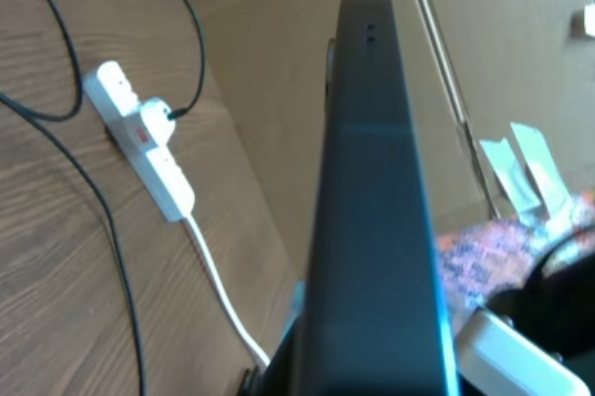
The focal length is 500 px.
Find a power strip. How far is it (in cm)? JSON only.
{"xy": [138, 125], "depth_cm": 55.5}
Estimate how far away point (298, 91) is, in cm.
100.9
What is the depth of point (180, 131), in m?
0.762
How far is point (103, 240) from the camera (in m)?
0.491
